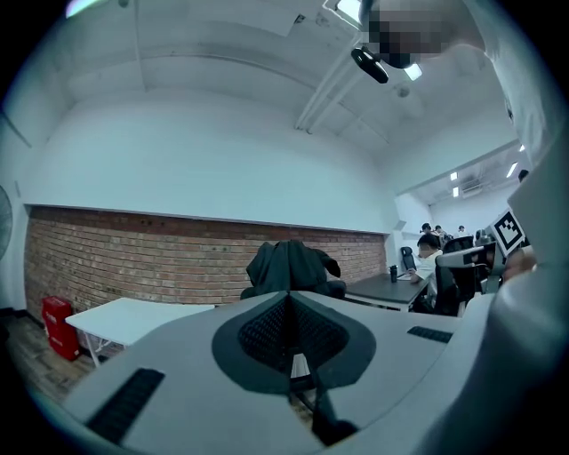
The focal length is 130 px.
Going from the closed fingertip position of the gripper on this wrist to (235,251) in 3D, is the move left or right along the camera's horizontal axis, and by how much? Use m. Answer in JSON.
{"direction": "left", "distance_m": 0.423}

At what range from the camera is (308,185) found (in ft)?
4.559

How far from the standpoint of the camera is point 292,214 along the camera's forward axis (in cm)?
123.3

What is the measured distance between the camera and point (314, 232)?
1435 millimetres

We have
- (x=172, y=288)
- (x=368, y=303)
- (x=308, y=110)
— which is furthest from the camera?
(x=308, y=110)

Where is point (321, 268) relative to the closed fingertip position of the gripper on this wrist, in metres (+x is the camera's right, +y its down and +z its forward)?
(0.126, 0.103, 0.368)

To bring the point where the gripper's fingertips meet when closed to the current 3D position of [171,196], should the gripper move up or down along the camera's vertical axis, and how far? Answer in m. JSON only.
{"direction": "up", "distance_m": 0.281}

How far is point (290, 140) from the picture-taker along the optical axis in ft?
4.715

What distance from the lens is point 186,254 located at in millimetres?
894

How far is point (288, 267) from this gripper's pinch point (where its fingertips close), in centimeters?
36.6

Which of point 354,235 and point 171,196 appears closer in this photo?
point 171,196

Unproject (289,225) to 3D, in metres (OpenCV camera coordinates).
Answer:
(0.037, -0.015, 1.235)

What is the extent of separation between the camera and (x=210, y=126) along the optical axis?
3.449ft

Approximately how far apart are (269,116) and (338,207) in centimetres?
141.7

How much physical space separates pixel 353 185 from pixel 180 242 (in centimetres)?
212.1

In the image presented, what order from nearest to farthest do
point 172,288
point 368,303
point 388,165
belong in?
point 172,288
point 368,303
point 388,165

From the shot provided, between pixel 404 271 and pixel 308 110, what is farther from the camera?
pixel 404 271

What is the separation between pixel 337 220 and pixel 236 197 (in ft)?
3.555

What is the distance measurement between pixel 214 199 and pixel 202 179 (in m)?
0.210

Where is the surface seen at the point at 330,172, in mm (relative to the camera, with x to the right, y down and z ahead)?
(574, -694, 1604)

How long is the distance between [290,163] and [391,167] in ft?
6.885

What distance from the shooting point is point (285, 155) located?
135.3cm

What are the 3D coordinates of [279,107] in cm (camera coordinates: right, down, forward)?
(-8.0, -165.7, 148.9)

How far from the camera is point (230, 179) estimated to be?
3.447 ft

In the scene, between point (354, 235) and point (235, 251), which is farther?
point (354, 235)

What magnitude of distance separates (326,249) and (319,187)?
0.707m

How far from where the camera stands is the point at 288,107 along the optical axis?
1496mm
